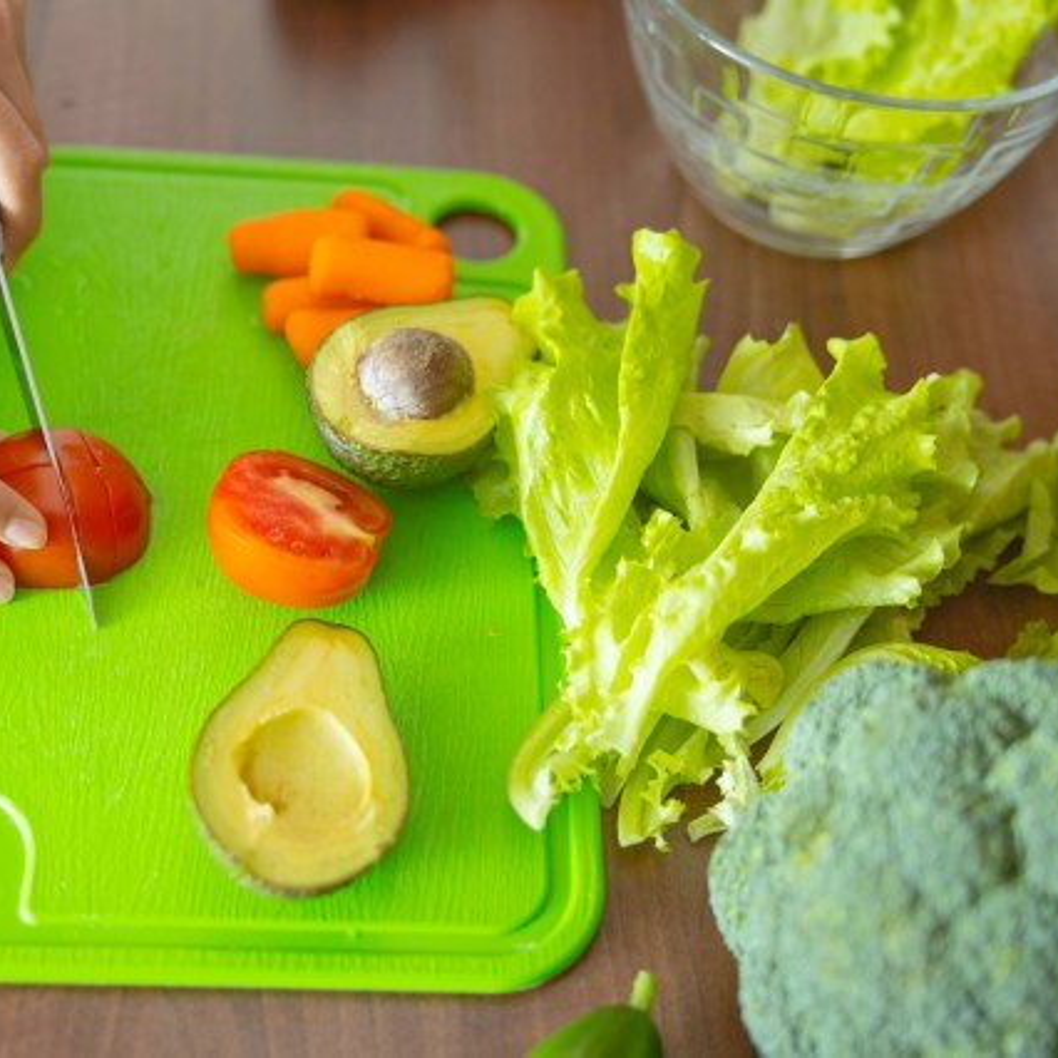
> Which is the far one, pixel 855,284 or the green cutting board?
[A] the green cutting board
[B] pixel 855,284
B
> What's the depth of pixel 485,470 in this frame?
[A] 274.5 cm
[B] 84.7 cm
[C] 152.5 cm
B
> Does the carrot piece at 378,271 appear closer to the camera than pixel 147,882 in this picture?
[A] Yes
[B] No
B
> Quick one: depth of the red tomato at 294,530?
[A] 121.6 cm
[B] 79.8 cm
B
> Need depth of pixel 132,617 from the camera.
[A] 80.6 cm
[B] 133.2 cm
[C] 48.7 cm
A
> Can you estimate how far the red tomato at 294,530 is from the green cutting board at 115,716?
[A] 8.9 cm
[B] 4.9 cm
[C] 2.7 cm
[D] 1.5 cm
A
